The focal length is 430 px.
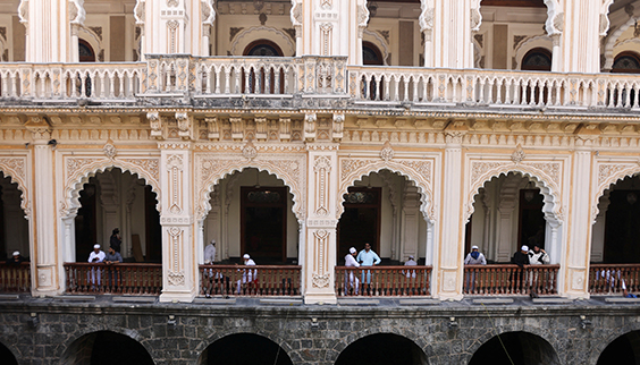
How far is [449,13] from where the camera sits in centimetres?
791

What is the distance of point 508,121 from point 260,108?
445 cm

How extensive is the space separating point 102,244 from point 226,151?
526cm

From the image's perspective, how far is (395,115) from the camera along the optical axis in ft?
24.5

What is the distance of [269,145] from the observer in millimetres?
7816

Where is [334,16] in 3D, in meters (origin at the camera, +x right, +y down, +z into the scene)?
(0.25, -2.90, 7.56)

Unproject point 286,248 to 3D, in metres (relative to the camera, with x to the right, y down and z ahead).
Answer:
(-0.84, 1.66, 10.76)

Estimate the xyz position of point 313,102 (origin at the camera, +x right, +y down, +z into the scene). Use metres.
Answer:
(-0.11, -1.36, 7.37)

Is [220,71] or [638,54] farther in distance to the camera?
[638,54]

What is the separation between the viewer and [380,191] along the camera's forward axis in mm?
10766

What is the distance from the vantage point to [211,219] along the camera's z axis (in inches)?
413

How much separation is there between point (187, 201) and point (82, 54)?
5410mm

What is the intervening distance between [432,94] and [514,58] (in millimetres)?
4297

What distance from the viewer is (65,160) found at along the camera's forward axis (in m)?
7.84

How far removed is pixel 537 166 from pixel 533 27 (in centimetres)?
449

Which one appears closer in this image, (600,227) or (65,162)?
(65,162)

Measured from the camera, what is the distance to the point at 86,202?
10699 mm

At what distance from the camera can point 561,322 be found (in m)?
7.92

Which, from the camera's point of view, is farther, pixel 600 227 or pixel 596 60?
pixel 600 227

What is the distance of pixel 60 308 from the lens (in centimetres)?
753

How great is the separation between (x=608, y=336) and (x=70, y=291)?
10030 mm
